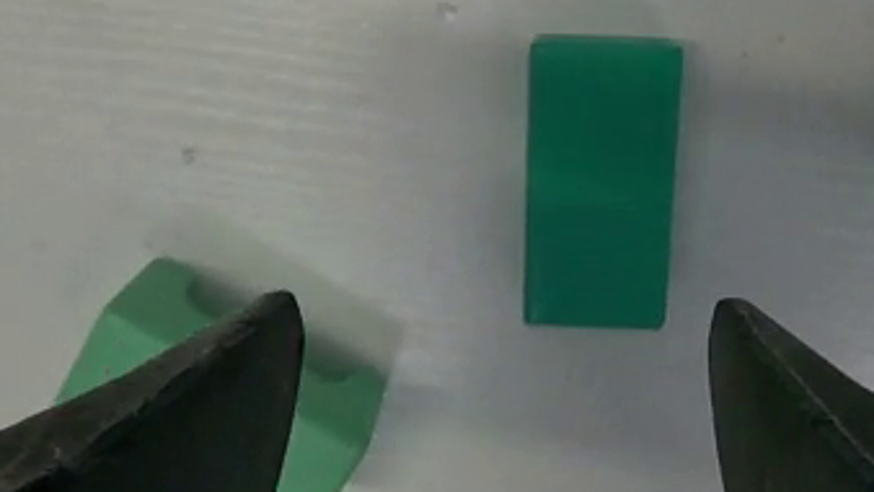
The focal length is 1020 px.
Question: In a horizontally flipped copy of this photo, is the green rectangular wooden block located at <606, 94> to the right or left of the long green block located at <164, 304>?
Answer: left

Question: If the robot turns its camera a little to the right, does the green rectangular wooden block located at <606, 94> move toward the middle of the view?
Answer: yes

